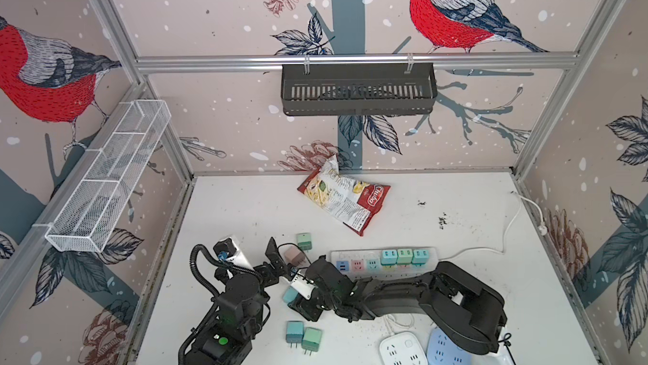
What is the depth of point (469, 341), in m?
0.524
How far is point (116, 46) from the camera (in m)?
0.887
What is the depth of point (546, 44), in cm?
92.4
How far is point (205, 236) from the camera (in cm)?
107.7
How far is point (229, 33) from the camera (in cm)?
91.1
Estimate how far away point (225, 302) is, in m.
0.572
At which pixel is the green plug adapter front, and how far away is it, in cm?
(312, 337), 84.9 cm
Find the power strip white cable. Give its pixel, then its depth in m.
(542, 229), 1.113 m
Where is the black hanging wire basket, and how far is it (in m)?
(403, 87), 0.954 m
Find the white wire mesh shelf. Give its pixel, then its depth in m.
(136, 126), 0.921 m
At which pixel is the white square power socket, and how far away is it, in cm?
(403, 358), 80.9 cm
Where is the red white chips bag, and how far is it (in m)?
(356, 203), 1.086 m
